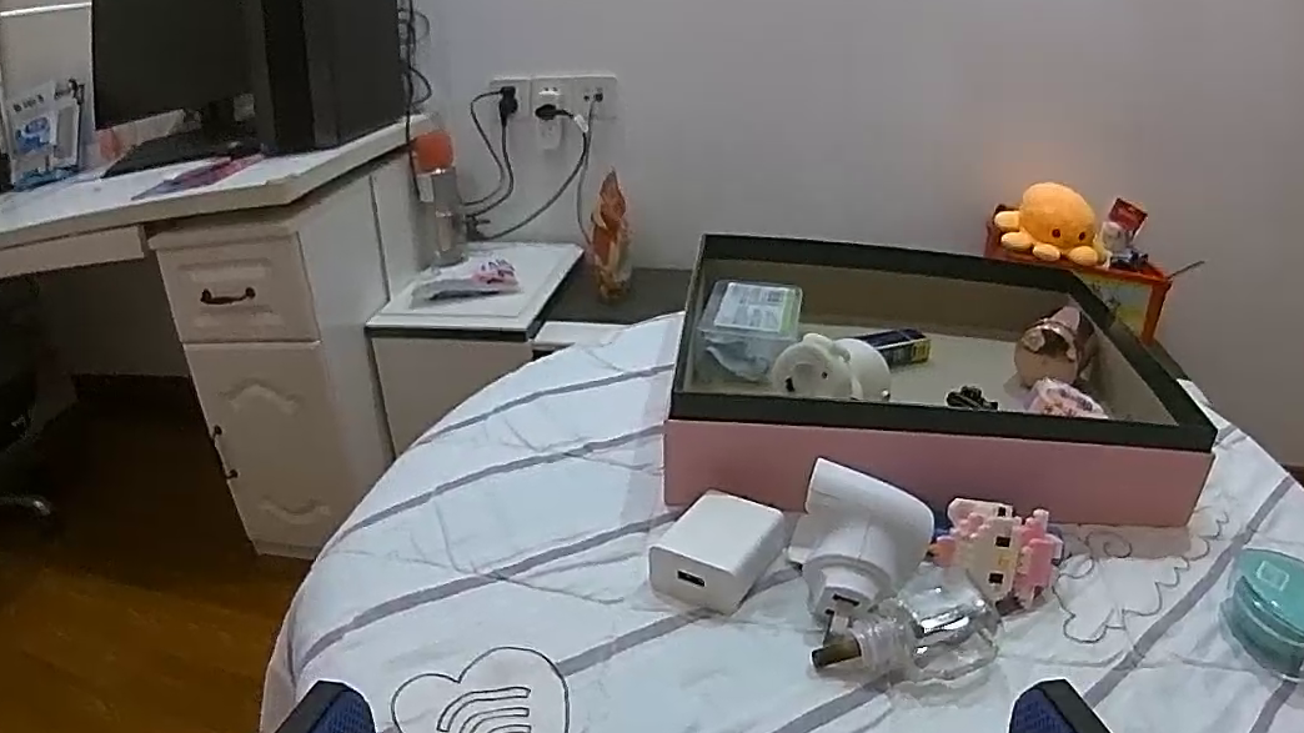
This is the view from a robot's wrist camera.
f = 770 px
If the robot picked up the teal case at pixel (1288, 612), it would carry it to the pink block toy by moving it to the left in the frame.
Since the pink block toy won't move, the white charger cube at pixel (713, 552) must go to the right in the image to meet it.
